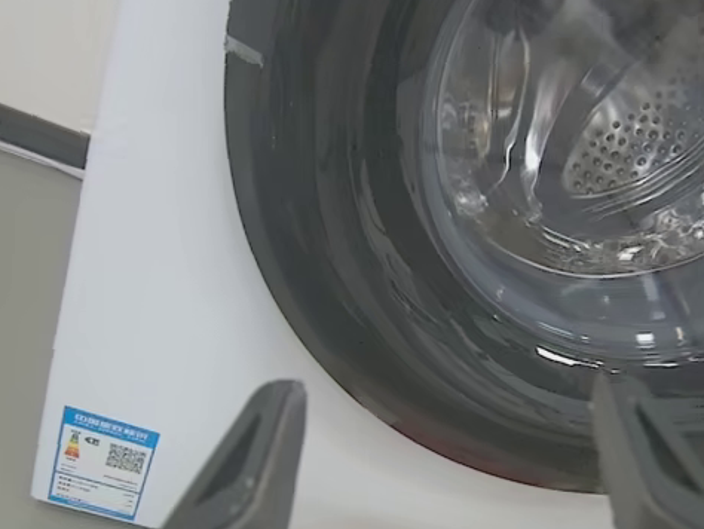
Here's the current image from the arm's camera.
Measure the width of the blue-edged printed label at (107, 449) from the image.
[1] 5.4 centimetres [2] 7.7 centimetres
2
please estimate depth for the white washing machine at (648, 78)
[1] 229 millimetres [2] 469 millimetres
2
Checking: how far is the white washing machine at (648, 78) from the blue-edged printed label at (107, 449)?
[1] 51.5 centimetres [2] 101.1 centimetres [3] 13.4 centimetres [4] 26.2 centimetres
1
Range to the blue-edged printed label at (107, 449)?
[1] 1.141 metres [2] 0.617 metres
2
